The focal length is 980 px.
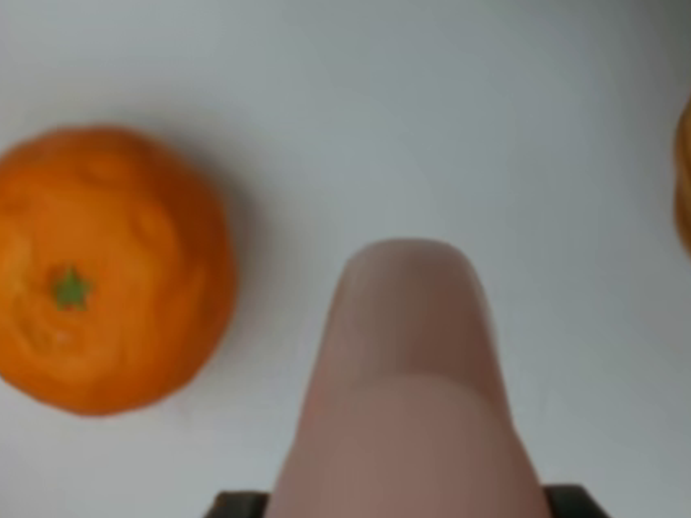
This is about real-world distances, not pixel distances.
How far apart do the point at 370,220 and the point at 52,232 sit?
95 mm

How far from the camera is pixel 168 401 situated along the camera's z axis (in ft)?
0.986

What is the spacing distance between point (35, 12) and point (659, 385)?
0.215 m

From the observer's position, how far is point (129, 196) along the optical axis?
0.804 feet

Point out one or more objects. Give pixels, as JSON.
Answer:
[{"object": "pink bottle", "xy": [411, 481]}]

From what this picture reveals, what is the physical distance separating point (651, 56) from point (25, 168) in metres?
0.179

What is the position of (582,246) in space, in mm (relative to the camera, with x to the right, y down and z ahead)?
(72, -4, 297)

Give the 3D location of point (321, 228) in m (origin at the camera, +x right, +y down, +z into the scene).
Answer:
(-0.007, -0.009, 0.295)

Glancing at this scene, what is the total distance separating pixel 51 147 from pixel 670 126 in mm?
176

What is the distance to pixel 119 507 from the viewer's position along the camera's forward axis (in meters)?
0.304

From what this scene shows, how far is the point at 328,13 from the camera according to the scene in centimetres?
28.8

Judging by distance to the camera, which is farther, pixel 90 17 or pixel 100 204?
pixel 90 17

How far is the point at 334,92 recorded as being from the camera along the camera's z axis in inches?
11.45

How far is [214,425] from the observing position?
301 millimetres

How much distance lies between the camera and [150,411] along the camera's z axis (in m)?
0.301

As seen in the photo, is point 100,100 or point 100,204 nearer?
point 100,204

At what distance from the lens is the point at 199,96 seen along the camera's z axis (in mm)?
291
